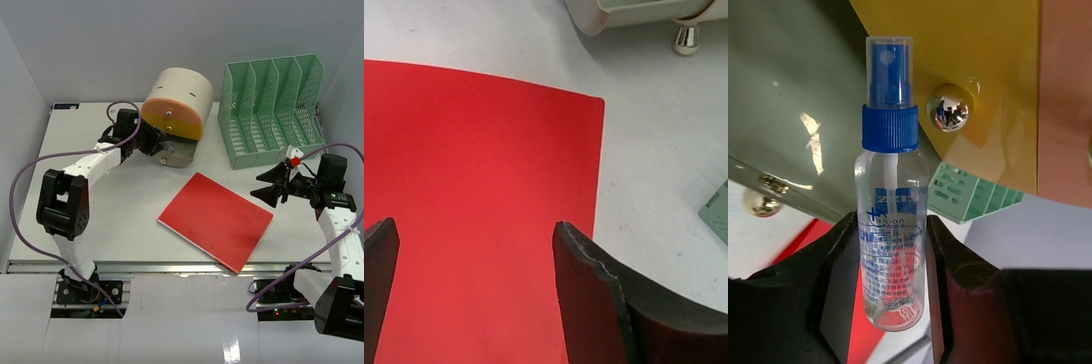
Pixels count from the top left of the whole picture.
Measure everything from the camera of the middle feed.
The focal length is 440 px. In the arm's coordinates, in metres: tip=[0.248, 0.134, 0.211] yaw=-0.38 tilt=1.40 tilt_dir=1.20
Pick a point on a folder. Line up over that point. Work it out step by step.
Folder: pixel (460, 199)
Where the gripper would land: (492, 336)
Gap right in the image ~ -0.027 m
Gap up in the image ~ 0.108 m
Image right, in the arm's axes = (cos(yaw), sin(yaw)) = (cos(-0.38), sin(-0.38)) = (0.929, -0.371)
Image up, in the arm's axes = (-sin(yaw), cos(yaw)) = (0.371, 0.929)
Move = gap right * image right + gap up * image up = -0.027 * (0.929, -0.371) + 0.108 * (0.371, 0.929) = (0.015, 0.110) m
Target = tip + move = (0.248, 0.134) + (0.015, 0.110) = (0.263, 0.244) m
Length of the move = sqrt(0.015**2 + 0.110**2) = 0.111 m
Lined up before moving (within 0.02 m)? 0.111 >= 0.02, so no
